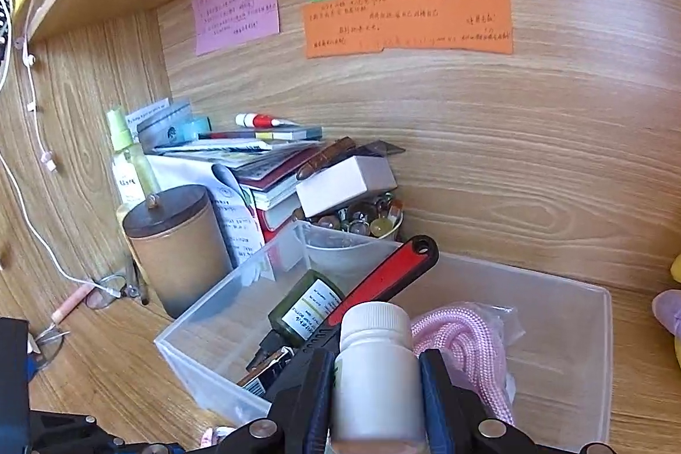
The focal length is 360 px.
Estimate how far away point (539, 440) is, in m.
0.20
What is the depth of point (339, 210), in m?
0.34
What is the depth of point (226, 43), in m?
0.35
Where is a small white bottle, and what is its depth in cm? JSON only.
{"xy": [378, 413], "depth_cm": 9.4}
